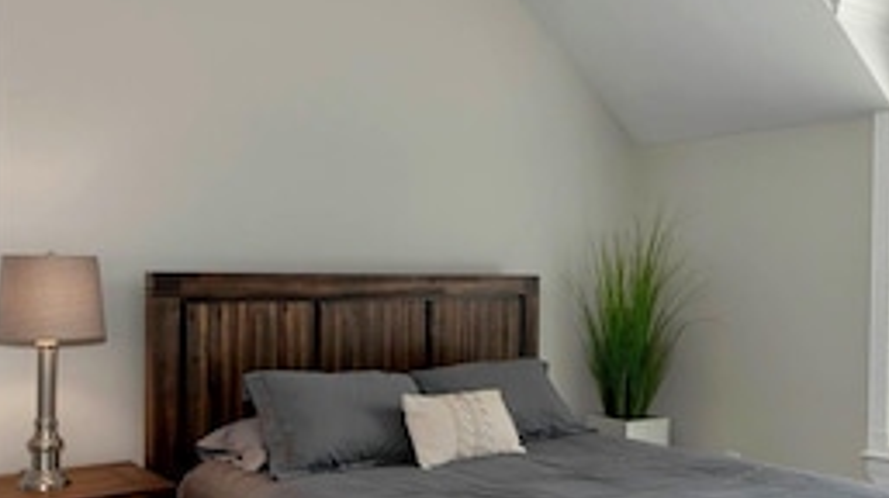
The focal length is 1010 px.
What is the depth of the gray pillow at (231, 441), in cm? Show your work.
Edge pixels: (196, 449), (267, 449)
Real span ~ 26.0 cm
Span in the image = 267 - 196 = 71 px
Depth = focal length * real span / span in the image = 1010 * 26.0 / 71 = 369.9 cm
